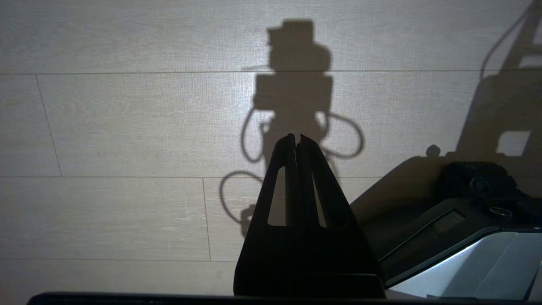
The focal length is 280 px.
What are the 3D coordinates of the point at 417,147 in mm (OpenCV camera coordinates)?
(271, -16, 515)

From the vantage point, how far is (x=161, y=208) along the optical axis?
1.851 feet

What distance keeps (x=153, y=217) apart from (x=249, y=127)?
0.279m

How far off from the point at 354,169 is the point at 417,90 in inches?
7.02

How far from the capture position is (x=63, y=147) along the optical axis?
532mm

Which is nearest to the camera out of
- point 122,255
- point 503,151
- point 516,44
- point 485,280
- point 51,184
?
point 485,280

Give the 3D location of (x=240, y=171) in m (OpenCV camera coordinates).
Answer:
(-0.061, 0.030, 0.535)

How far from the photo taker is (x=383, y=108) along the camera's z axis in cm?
49.5

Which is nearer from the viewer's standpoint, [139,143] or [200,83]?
[200,83]

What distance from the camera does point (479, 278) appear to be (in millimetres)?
304

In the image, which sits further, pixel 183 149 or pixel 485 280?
pixel 183 149

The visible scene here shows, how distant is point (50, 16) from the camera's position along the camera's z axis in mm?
461

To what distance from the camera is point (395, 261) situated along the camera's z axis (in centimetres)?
34.9

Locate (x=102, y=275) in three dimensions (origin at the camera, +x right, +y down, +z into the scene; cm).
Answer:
(-38.8, 27.2, 62.3)

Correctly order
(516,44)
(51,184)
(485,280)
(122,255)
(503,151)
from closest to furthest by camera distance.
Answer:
(485,280) < (516,44) < (503,151) < (51,184) < (122,255)

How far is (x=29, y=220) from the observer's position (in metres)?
0.585

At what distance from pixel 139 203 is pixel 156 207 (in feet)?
0.116

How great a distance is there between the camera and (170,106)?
502mm

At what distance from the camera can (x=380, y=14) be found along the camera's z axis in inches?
17.64

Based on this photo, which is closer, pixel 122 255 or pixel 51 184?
pixel 51 184

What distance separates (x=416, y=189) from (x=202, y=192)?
1.386ft

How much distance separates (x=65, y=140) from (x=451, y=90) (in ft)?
2.362

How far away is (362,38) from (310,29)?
0.088 metres
